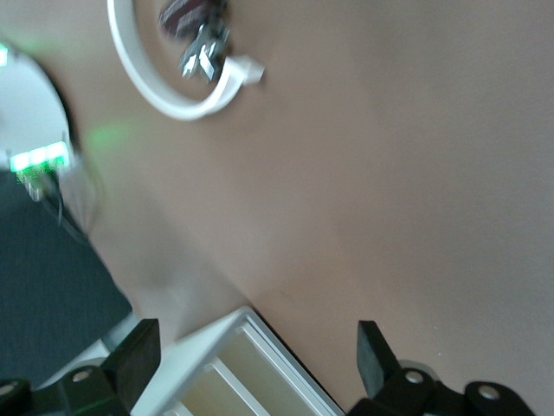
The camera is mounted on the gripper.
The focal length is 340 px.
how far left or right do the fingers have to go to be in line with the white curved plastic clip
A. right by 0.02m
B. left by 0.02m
B.
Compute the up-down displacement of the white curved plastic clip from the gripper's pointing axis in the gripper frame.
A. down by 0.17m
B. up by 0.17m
B.
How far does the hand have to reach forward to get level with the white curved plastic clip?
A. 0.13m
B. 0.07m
A.
